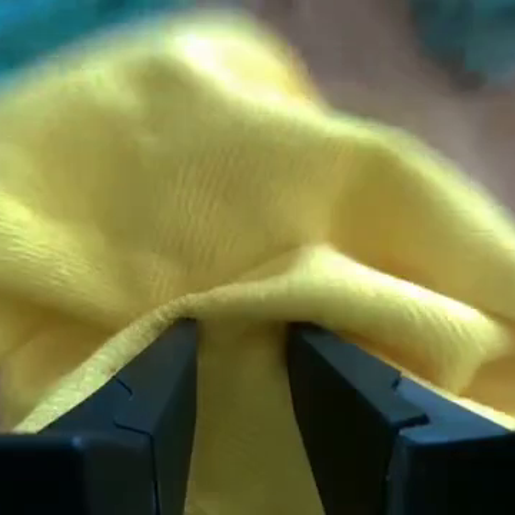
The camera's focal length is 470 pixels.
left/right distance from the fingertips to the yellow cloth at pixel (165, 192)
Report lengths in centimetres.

left: 1.9 cm

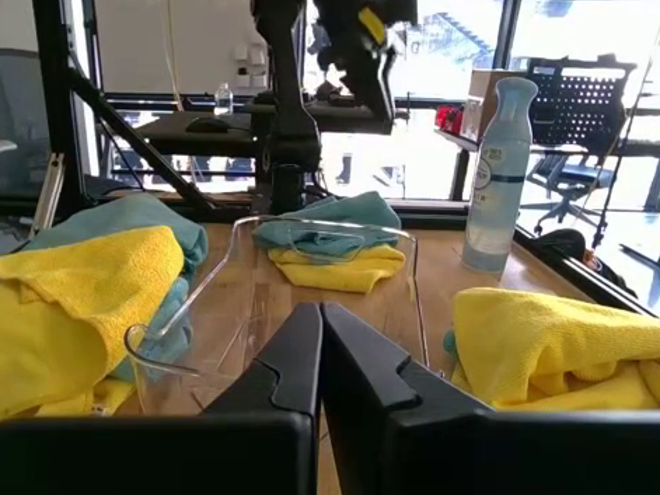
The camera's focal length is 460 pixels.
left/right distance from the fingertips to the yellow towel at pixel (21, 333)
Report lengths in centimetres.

left: 20.1 cm

